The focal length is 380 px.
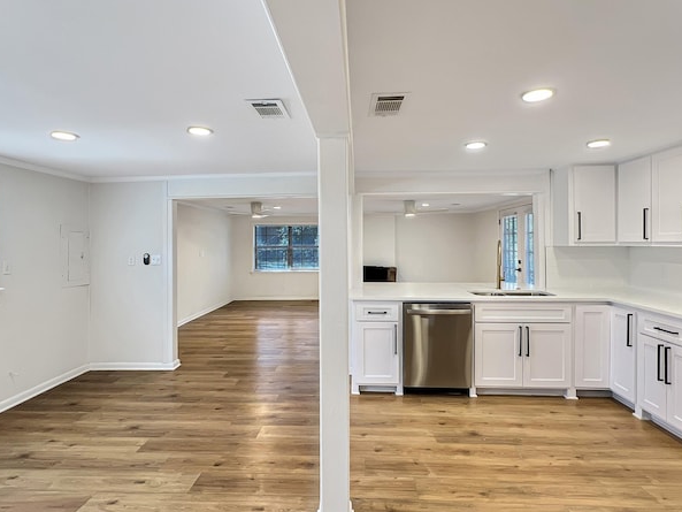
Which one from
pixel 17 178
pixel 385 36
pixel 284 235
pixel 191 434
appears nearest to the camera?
pixel 385 36

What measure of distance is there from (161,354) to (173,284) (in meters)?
0.81

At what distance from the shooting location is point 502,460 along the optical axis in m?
2.48

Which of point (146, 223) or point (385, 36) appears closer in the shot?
point (385, 36)

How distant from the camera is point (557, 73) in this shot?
1.70 meters

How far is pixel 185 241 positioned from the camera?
694 cm

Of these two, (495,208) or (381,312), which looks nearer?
(381,312)

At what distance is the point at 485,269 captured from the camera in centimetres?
817

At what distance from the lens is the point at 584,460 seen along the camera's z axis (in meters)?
2.48

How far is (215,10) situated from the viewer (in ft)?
4.11

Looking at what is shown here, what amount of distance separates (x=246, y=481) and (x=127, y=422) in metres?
1.40

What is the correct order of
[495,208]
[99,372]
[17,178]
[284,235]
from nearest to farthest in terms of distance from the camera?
[17,178] → [99,372] → [495,208] → [284,235]

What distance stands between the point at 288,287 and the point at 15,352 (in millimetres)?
6524

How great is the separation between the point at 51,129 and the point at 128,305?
2359 millimetres

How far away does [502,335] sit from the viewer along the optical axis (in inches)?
139

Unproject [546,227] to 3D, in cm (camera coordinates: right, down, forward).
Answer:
(213, -30, 396)

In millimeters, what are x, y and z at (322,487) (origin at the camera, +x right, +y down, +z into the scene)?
(-88, 1102, 1816)

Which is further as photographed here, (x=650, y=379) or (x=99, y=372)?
(x=99, y=372)

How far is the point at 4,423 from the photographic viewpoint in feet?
9.92

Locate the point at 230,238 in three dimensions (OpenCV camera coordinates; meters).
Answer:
(-2.75, -0.43, 9.46)

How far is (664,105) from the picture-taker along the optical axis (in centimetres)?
211

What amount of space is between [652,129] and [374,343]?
2.65m

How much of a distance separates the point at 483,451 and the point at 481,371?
105 centimetres
